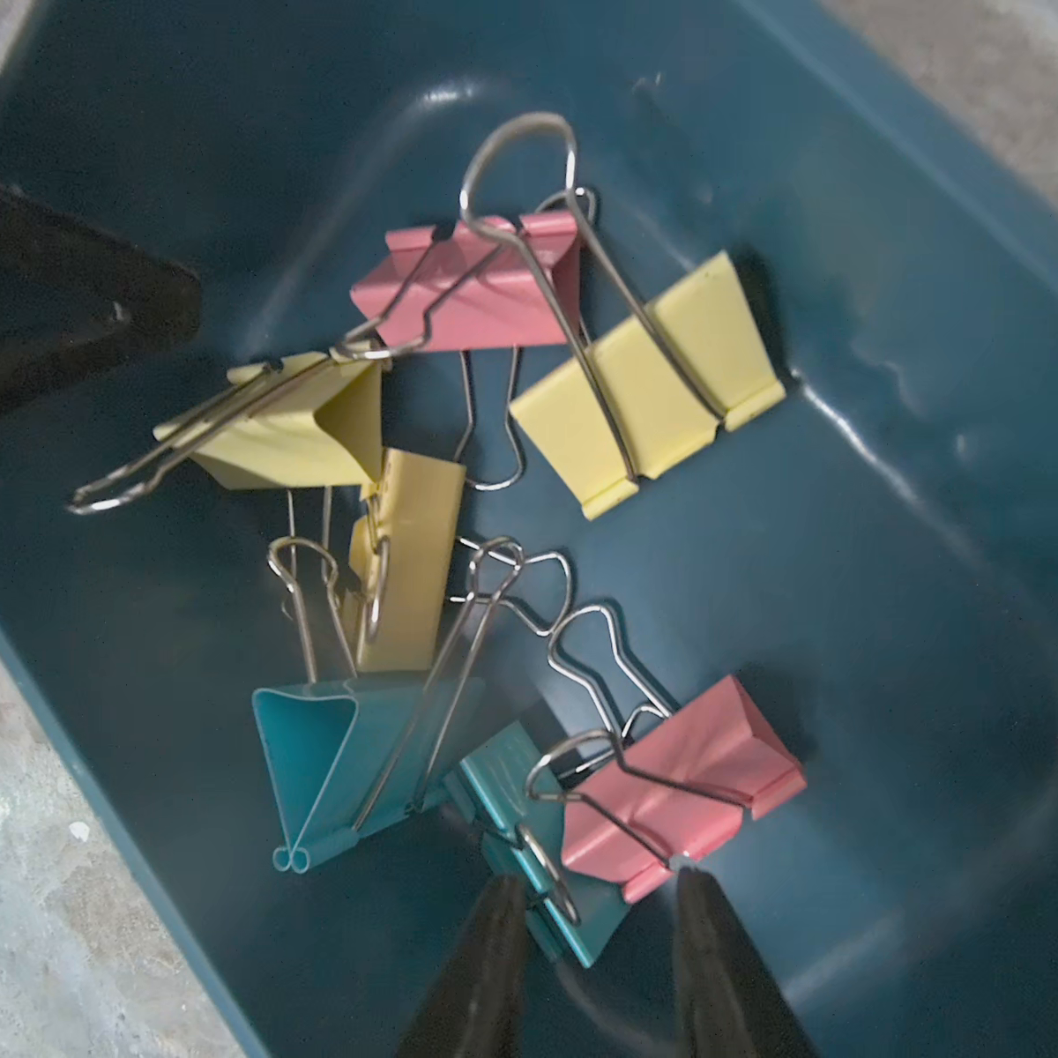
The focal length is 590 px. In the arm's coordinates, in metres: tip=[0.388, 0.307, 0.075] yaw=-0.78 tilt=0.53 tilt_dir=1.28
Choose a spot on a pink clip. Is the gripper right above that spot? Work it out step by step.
Pink clip: at (680, 787)
Going straight down, the gripper lands at: (642, 817)
Error right in the picture ≈ 0.009 m
Error up in the picture ≈ 0.007 m
Picture right, in the arm's axes = (cos(yaw), sin(yaw)) = (cos(-0.78), sin(-0.78)) = (0.711, -0.703)
Picture up, in the arm's axes = (-sin(yaw), cos(yaw)) = (0.703, 0.711)
Move = error right × picture right + error up × picture up = 0.009 × (0.711, -0.703) + 0.007 × (0.703, 0.711) = (0.011, -0.001) m
Target = tip + move = (0.388, 0.307) + (0.011, -0.001) = (0.399, 0.306) m
Length of the move = √(0.011² + (-0.001)²) = 0.011 m
Lined up (within 0.02 m)? 0.011 < 0.02, so yes
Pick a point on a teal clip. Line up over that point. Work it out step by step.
Teal clip: at (574, 924)
Going straight down, the gripper lands at: (642, 817)
Error right in the picture ≈ -0.016 m
Error up in the picture ≈ -0.026 m
Picture right, in the arm's axes = (cos(yaw), sin(yaw)) = (cos(-0.78), sin(-0.78)) = (0.711, -0.703)
Picture up, in the arm's axes = (-sin(yaw), cos(yaw)) = (0.703, 0.711)
Move = error right × picture right + error up × picture up = -0.016 × (0.711, -0.703) + (-0.026) × (0.703, 0.711) = (-0.030, -0.007) m
Target = tip + move = (0.388, 0.307) + (-0.030, -0.007) = (0.358, 0.300) m
Length of the move = √((-0.030)² + (-0.007)²) = 0.031 m
Lined up already (within 0.02 m)? 0.031 ≥ 0.02, so no
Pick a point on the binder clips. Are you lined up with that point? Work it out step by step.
Binder clips: at (409, 549)
Going straight down, the gripper lands at: (642, 817)
Error right in the picture ≈ -0.059 m
Error up in the picture ≈ 0.053 m
Picture right, in the arm's axes = (cos(yaw), sin(yaw)) = (cos(-0.78), sin(-0.78)) = (0.711, -0.703)
Picture up, in the arm's axes = (-sin(yaw), cos(yaw)) = (0.703, 0.711)
Move = error right × picture right + error up × picture up = -0.059 × (0.711, -0.703) + 0.053 × (0.703, 0.711) = (-0.005, 0.079) m
Target = tip + move = (0.388, 0.307) + (-0.005, 0.079) = (0.383, 0.386) m
Length of the move = √((-0.005)² + 0.079²) = 0.079 m
Lined up (within 0.02 m)? 0.079 ≥ 0.02, so no
